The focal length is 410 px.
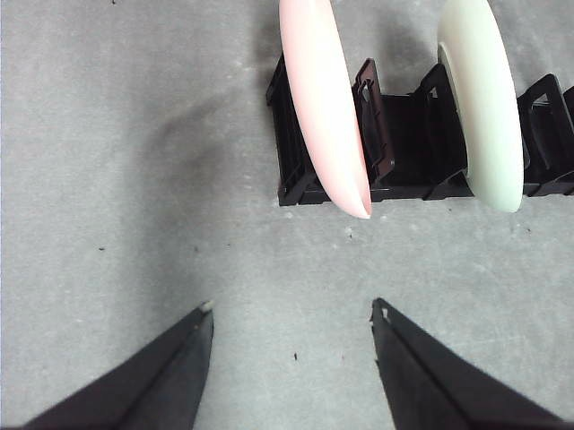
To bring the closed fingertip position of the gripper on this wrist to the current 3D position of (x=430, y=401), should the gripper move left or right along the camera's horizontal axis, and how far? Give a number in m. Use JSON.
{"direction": "right", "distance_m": 0.026}

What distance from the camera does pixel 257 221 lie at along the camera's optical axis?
0.372 meters

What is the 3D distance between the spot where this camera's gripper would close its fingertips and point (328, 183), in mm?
159

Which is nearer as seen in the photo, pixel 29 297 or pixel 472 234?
pixel 29 297

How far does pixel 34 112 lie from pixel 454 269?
1.351ft

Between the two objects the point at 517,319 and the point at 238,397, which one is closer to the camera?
the point at 238,397

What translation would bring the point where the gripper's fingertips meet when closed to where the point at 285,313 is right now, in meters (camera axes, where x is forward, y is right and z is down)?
(0.231, -0.008, 0.055)

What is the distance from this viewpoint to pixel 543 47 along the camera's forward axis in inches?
21.96

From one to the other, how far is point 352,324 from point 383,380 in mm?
264

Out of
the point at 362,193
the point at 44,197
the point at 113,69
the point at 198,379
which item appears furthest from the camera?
the point at 113,69

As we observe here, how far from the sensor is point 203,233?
13.96 inches

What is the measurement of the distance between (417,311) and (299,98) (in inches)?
9.51

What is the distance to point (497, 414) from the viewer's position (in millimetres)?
68

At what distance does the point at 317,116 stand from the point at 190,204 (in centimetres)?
16.2

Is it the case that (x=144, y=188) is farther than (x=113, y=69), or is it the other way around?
(x=113, y=69)

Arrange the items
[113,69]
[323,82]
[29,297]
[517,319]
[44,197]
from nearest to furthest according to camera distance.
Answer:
[323,82] < [29,297] < [44,197] < [113,69] < [517,319]

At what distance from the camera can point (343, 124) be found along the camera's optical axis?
254 mm

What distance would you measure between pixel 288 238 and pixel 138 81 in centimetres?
20.2

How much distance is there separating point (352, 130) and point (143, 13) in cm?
27.4

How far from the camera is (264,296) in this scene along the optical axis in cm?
35.3

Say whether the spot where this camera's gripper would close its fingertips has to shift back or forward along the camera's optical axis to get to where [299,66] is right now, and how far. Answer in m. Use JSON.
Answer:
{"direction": "forward", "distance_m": 0.121}

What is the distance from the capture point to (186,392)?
99 millimetres

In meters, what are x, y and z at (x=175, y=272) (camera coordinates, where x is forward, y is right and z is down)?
(0.339, -0.098, 0.048)

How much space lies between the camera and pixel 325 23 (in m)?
0.249

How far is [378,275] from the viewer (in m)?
0.388

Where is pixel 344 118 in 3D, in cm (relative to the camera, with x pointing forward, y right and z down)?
(25.4, 3.2, -6.1)

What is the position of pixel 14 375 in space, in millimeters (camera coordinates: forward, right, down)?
(288, -197, 114)
